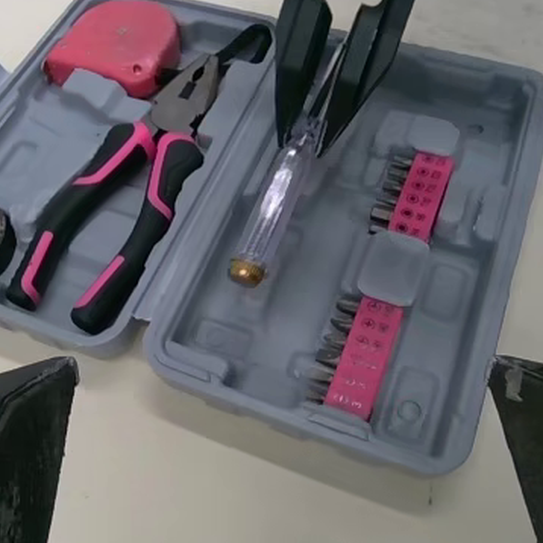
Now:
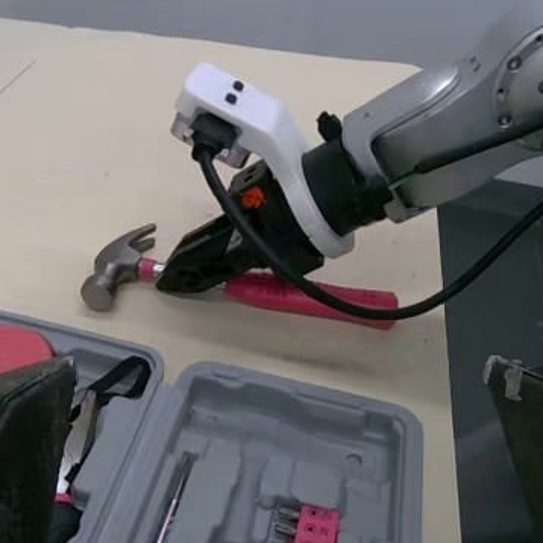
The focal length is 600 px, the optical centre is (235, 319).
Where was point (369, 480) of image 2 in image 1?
[488, 141]
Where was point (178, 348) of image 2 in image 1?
hidden
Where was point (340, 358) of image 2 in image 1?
[472, 39]
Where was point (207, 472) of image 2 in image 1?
hidden
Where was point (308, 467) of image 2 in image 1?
[426, 122]
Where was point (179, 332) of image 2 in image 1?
hidden
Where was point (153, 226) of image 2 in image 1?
out of view
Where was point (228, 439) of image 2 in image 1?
hidden
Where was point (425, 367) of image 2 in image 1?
out of view
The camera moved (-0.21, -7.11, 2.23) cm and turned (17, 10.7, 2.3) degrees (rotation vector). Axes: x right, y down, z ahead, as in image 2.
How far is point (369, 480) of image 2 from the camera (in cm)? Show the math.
Same point in image 1: (488, 141)
Lens distortion: small
Without the rotation = (488, 141) rotated by (-17, -10.7, -2.3) degrees = (353, 322)
Parallax in y = 322 − 480 = -158 px
Pixels from centre = 322 − 319 = 3 px
Depth = (focal length × move down − pixels from centre × move ahead) ÷ parallax = (600 × (-7.11) − 3 × 2.23) ÷ (-158) = (-4266 − 6.69) ÷ (-158) = -4272.69 ÷ (-158) = 27.0 cm
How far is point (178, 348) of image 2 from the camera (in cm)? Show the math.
Same point in image 1: hidden, so can't triangulate
Depth ≈ 32.9 cm
